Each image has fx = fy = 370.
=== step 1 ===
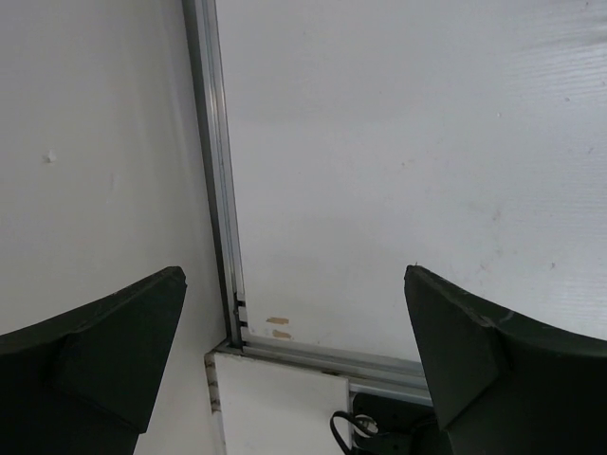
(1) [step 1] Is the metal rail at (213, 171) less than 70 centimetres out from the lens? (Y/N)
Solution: Y
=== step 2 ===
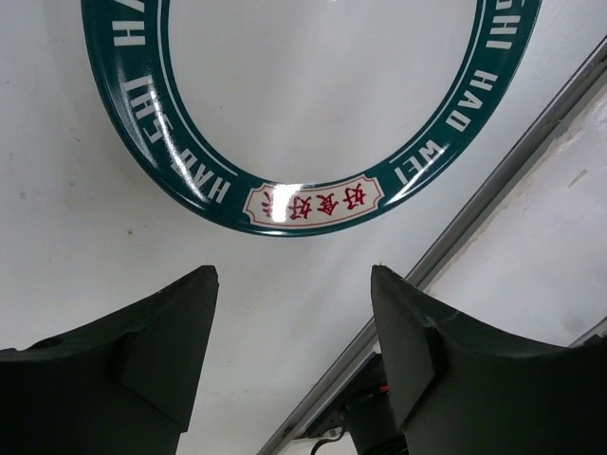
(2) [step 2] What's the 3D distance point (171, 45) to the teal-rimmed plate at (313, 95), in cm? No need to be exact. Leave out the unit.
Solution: 6
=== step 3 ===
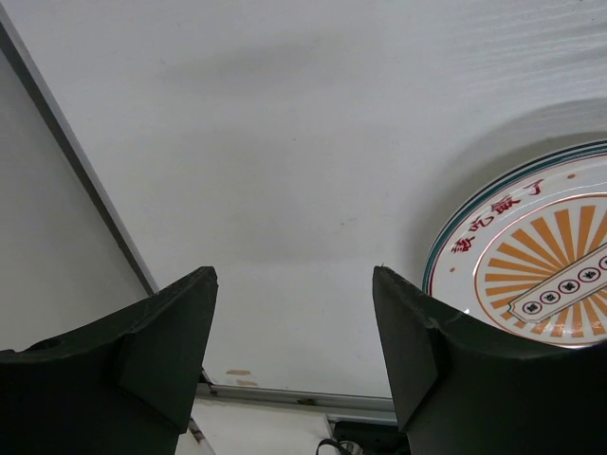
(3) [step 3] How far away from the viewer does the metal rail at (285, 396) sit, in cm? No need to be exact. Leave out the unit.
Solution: 43
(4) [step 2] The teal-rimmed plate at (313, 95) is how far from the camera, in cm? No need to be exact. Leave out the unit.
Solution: 17
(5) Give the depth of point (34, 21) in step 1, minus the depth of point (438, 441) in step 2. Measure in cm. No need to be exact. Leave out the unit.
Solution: 23
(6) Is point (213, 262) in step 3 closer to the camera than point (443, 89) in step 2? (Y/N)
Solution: N
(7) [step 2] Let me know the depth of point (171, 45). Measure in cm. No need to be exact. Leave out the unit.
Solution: 14
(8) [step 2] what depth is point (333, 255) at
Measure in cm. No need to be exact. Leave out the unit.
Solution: 26
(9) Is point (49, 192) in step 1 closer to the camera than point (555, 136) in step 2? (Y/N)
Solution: N
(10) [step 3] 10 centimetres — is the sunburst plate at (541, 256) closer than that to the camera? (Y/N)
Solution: N
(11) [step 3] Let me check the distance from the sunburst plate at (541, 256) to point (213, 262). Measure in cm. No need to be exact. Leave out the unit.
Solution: 26
